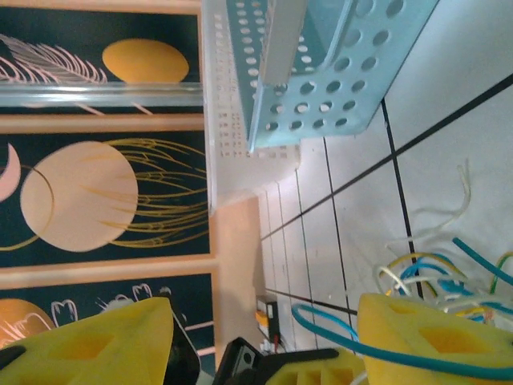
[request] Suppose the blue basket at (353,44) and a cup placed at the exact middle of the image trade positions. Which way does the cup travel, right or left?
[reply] right
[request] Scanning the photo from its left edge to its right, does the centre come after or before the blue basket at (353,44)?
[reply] before
